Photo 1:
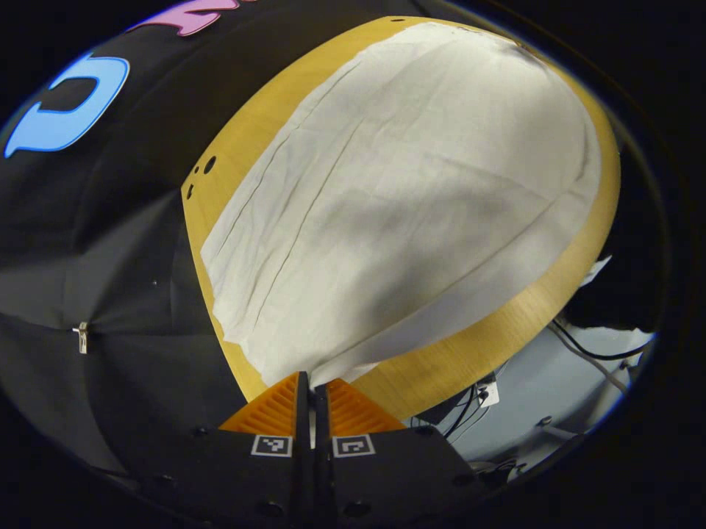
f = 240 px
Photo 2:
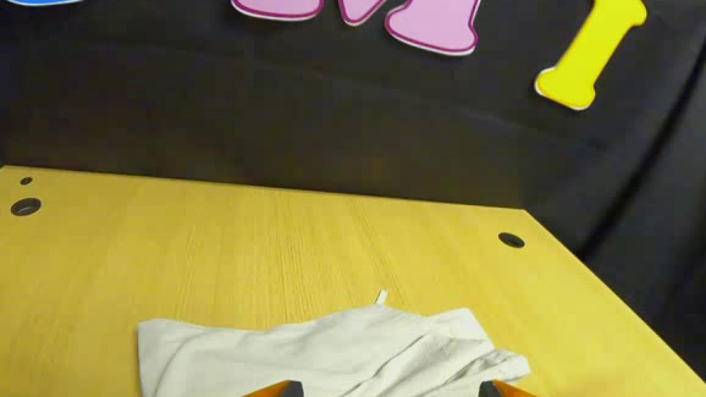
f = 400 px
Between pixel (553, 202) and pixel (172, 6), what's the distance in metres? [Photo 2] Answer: 0.884 metres
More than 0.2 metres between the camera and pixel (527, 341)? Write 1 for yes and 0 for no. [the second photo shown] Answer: 1
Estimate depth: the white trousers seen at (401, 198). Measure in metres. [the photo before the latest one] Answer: 0.177 metres
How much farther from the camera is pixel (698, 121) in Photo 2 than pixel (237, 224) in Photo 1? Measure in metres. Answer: 0.375 metres
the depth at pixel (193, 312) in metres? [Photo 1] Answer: 0.560 metres
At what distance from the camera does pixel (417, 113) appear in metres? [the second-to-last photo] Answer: 0.182 metres
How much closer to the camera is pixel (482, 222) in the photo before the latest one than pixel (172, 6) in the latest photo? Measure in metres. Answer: 0.268 metres
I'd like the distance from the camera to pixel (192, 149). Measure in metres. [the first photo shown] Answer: 0.476 metres
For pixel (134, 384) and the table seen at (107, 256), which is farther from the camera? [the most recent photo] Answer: The table seen at (107, 256)
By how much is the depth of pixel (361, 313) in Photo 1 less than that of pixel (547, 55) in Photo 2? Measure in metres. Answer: 0.408 metres
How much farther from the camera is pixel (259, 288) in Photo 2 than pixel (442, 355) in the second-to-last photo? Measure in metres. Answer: 0.297 metres
